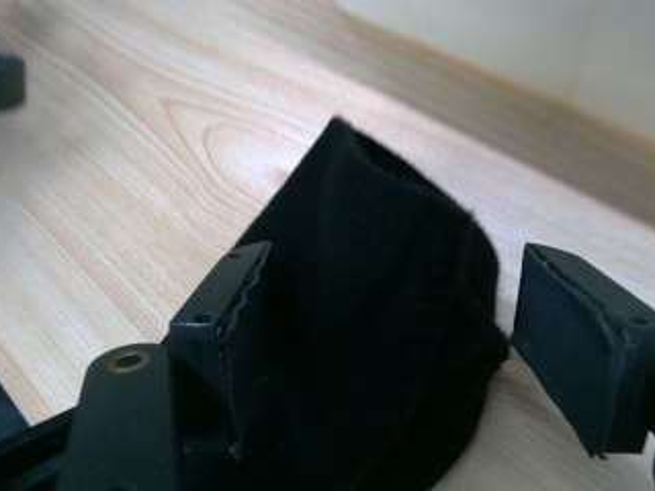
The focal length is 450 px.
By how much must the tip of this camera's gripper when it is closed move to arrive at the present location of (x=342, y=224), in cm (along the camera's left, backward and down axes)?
(1.3, 1.9, -1.1)

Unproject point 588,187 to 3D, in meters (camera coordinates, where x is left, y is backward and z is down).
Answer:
(-0.079, -0.129, -0.018)

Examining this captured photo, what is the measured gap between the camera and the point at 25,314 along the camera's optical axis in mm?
188

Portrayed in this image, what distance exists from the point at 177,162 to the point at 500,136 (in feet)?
0.413

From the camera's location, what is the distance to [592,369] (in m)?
0.072

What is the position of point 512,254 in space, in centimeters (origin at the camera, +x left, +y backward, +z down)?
(-5.6, -13.1, 0.3)

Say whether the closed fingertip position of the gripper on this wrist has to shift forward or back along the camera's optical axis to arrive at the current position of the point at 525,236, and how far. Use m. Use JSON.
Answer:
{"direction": "forward", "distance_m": 0.020}

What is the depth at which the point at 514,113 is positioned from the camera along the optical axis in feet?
0.472

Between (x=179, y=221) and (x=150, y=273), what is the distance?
0.022 metres

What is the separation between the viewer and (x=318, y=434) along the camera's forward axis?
0.313 ft

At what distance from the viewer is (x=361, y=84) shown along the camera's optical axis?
16.7cm

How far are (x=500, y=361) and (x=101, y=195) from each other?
172 millimetres

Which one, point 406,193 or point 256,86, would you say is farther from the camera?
point 256,86

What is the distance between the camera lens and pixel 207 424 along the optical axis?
7.3cm

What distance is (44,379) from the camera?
17.5 cm

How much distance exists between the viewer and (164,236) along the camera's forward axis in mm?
176

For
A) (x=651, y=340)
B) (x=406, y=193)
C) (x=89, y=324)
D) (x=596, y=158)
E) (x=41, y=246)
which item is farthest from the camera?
(x=41, y=246)

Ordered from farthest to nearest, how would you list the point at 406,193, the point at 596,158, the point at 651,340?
the point at 596,158 → the point at 406,193 → the point at 651,340

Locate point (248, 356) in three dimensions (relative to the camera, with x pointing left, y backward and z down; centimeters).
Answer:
(1.4, -8.2, 2.0)

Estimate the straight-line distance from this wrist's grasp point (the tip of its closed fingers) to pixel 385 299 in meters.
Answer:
0.024

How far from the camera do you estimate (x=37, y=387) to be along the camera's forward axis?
0.573 ft

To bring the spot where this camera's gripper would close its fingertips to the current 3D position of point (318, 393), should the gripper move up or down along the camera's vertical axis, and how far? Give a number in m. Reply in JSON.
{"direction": "down", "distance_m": 0.026}

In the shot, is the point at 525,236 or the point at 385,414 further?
the point at 525,236

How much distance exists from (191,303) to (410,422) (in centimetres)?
5.5

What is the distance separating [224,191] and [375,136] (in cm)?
6.1

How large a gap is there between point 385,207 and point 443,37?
0.293ft

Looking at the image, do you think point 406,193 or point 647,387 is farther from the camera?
point 406,193
